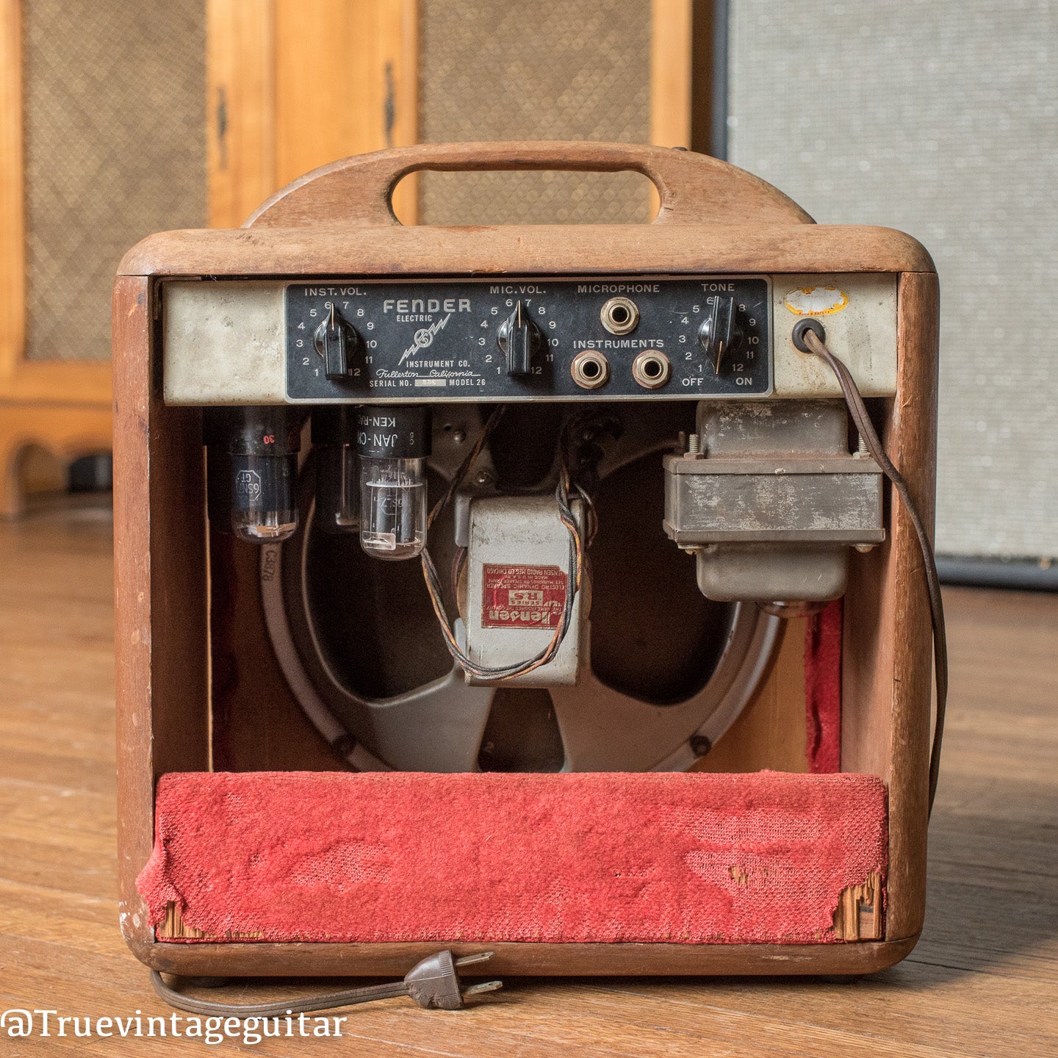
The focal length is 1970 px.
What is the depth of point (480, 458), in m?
1.066
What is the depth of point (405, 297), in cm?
92.3
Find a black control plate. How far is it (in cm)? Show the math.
Position in the image: (565, 322)
Edges: (290, 339), (768, 336)
Size in the image = √((768 − 290)² + (339 − 336)²) = 478 px
True size ≈ 22.4 cm
Distance from the camera = focal length × true size ÷ size in the image = 1970 × 22.4 ÷ 478 = 92.3 cm
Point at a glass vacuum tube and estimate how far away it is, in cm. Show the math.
Position in the image: (392, 480)
Edges: (392, 406), (392, 559)
Size in the image = 559 − 406 = 153 px
True size ≈ 7.6 cm
Distance from the camera = focal length × true size ÷ size in the image = 1970 × 7.6 ÷ 153 = 97.9 cm
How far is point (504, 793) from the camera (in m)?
0.942
